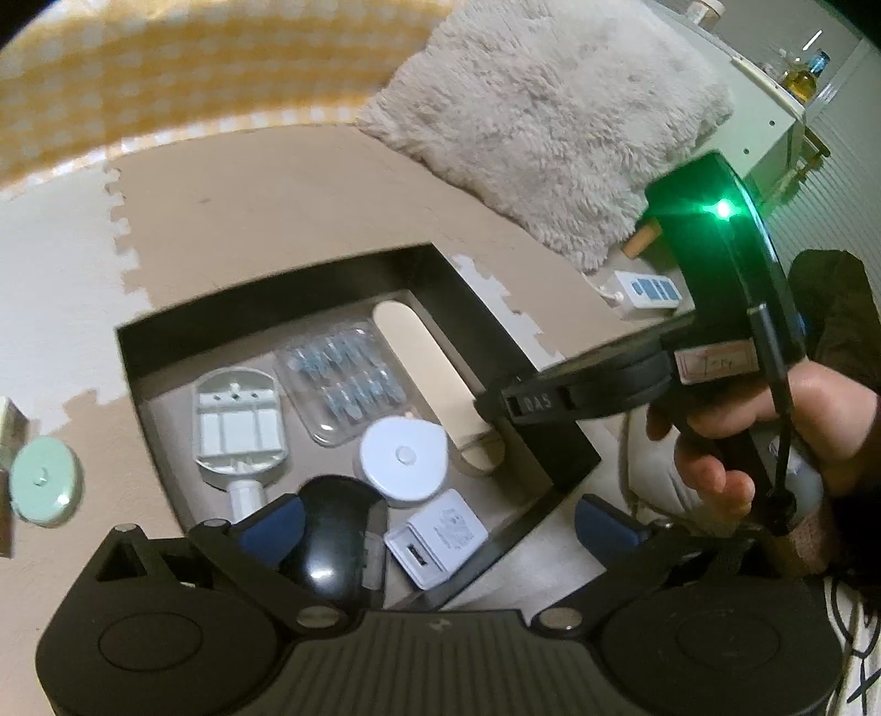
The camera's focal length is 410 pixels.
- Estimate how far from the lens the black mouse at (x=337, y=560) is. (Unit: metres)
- ~0.172 metres
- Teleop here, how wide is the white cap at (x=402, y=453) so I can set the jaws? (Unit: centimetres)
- ~5.2 centimetres
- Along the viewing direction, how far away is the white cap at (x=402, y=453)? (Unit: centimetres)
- ~23.0 centimetres
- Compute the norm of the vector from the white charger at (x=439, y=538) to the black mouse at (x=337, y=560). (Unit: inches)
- ~2.1 inches
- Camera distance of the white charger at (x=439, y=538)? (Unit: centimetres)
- ~20.1 centimetres
